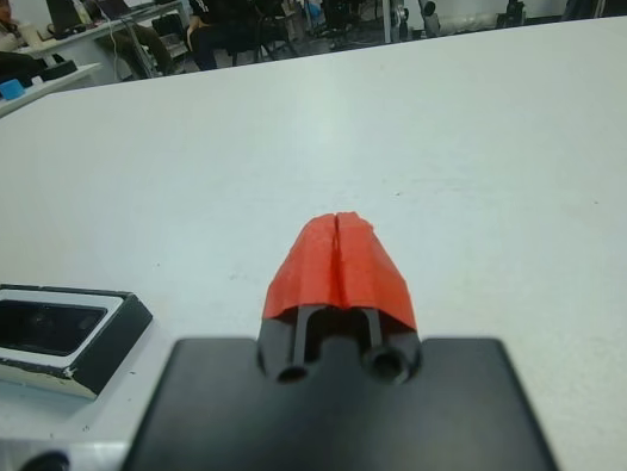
What depth would a depth sensor at the camera report for pixel x=466, y=149? No need to be exact. Use a full sentence.
=> The range from the camera to pixel x=466, y=149 is 28 centimetres.
Please report the distance between the lens and the box at x=50, y=335. No need to be exact. Use a full sentence.
=> The distance from the camera to the box at x=50, y=335 is 18 centimetres.
